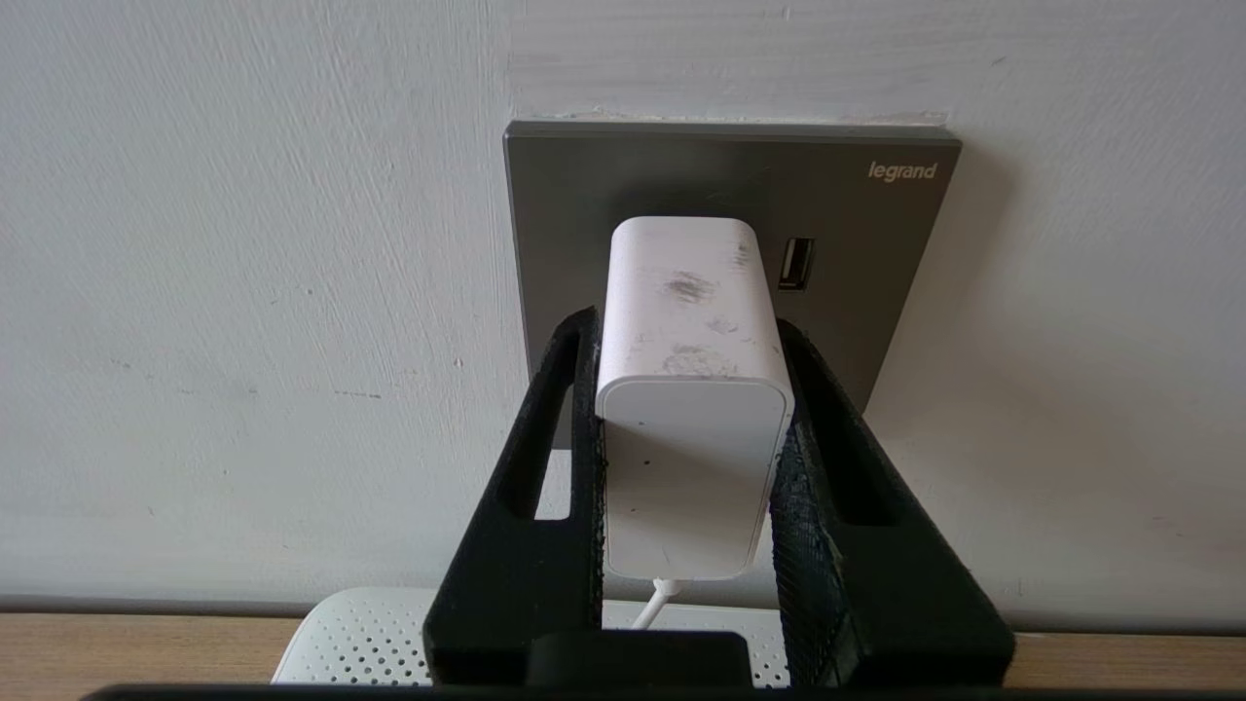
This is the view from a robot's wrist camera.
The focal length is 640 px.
Edge to edge, the white adapter at (694, 409) spans 30 mm.
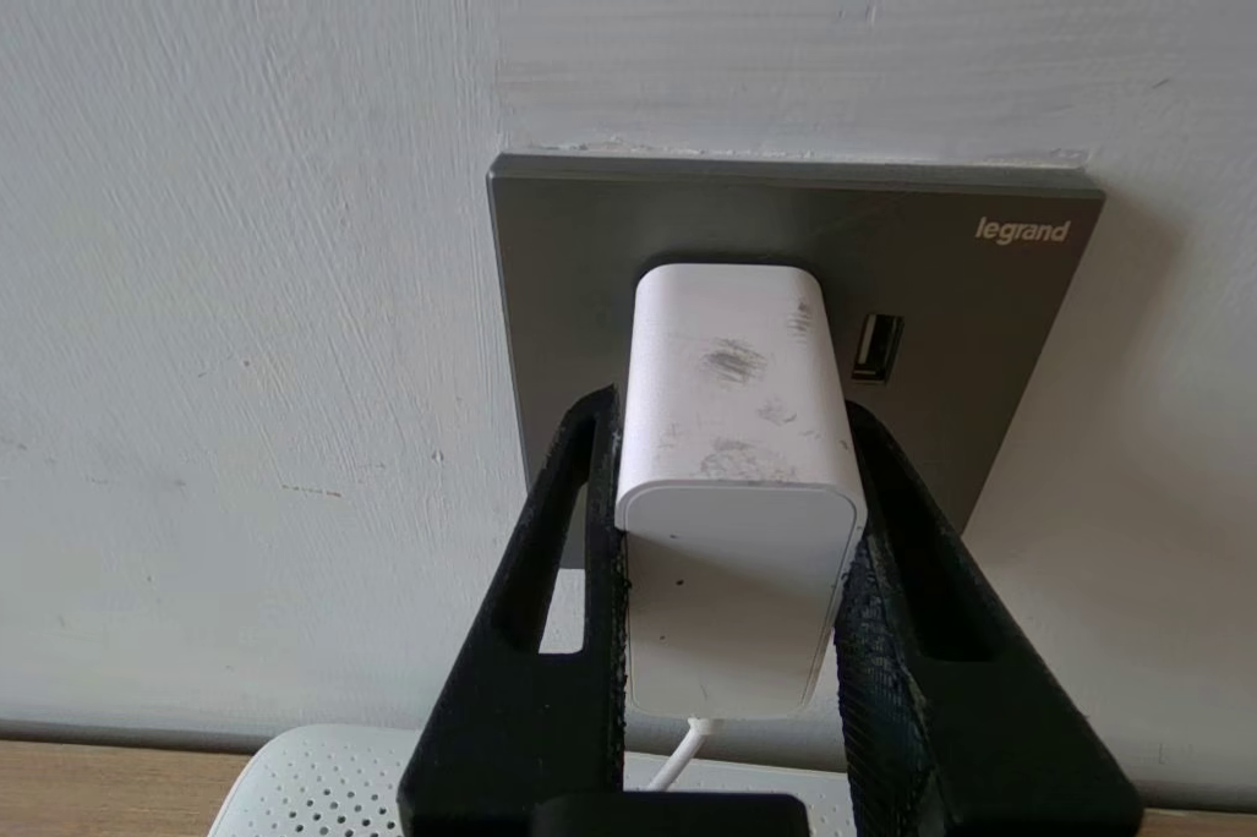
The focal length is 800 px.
Edge to edge, the adapter at (730, 416) spans 29 mm.
